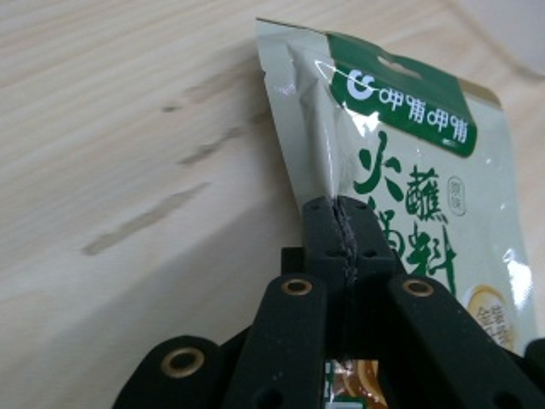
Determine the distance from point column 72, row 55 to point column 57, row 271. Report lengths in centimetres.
9.2

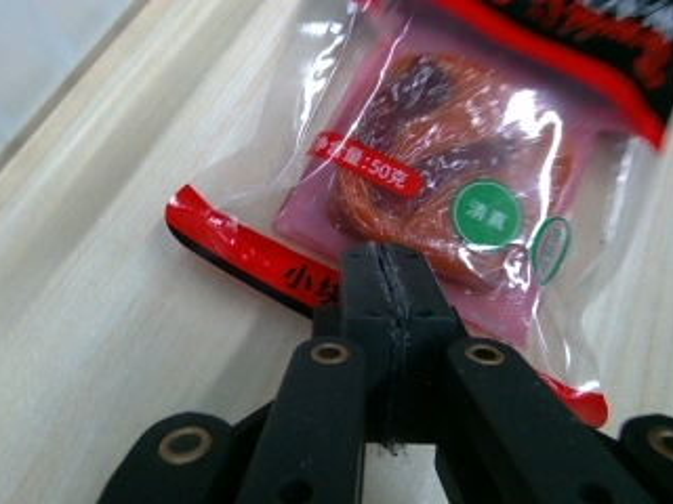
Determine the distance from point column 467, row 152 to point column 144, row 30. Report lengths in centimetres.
10.6

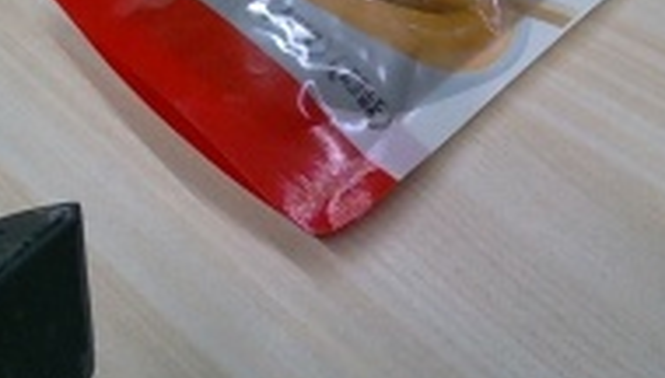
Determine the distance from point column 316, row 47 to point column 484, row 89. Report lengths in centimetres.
3.7

